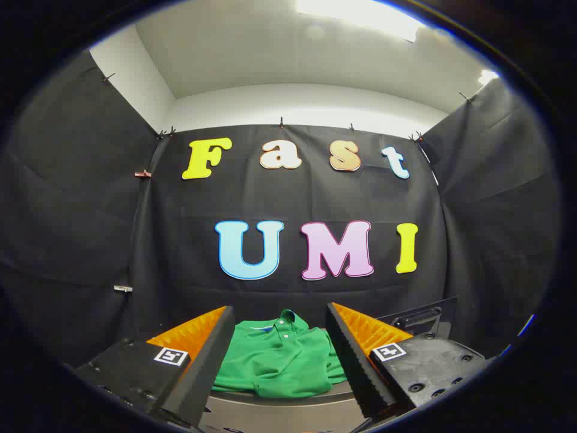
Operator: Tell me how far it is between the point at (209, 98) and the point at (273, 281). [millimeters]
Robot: 1986
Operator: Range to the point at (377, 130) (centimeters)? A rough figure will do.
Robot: 135
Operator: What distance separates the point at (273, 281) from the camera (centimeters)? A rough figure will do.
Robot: 83
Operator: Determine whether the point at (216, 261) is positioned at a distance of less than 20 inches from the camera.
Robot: nope
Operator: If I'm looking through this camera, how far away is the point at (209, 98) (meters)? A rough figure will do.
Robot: 1.54
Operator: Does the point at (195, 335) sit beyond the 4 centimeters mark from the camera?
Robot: yep
